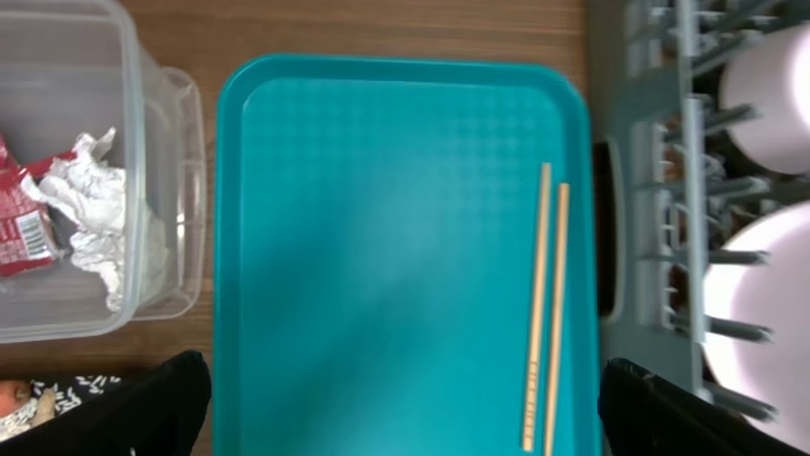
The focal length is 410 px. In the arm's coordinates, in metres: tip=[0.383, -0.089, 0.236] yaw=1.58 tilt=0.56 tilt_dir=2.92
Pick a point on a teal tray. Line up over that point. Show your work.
Teal tray: pixel (384, 152)
Going straight down, the gripper lands at: (361, 296)
Gap right in the picture ≈ 0.016 m
Gap up in the picture ≈ 0.117 m
Picture right, in the arm's axes = (cos(yaw), sin(yaw)) = (cos(1.58), sin(1.58)) = (-0.009, 1.000)
Picture up, in the arm's axes = (-sin(yaw), cos(yaw)) = (-1.000, -0.009)
Move = gap right × picture right + gap up × picture up = 0.016 × (-0.009, 1.000) + 0.117 × (-1.000, -0.009) = (-0.117, 0.015) m
New position = tip + move = (0.383, -0.089) + (-0.117, 0.015) = (0.266, -0.074) m
Length of the move = √((-0.117)² + 0.015²) = 0.118 m
Already lined up (within 0.02 m)? 0.118 ≥ 0.02, so no
